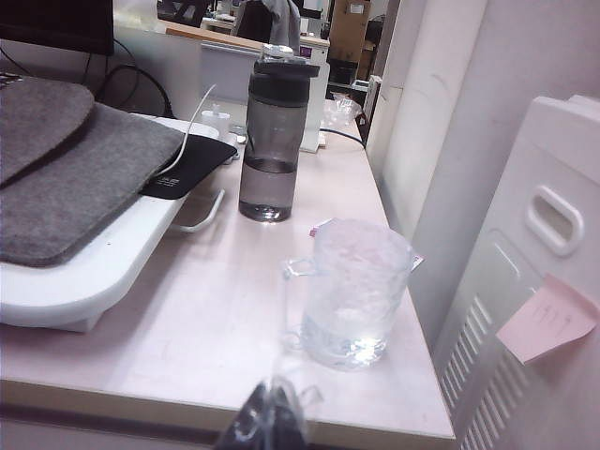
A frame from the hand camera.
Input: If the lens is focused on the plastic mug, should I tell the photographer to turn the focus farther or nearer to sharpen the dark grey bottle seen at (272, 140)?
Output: farther
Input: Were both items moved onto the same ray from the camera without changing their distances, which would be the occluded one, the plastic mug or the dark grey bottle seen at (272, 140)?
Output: the dark grey bottle
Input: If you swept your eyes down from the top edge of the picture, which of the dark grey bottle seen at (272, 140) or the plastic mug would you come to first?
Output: the dark grey bottle
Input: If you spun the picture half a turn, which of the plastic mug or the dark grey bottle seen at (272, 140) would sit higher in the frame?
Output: the plastic mug
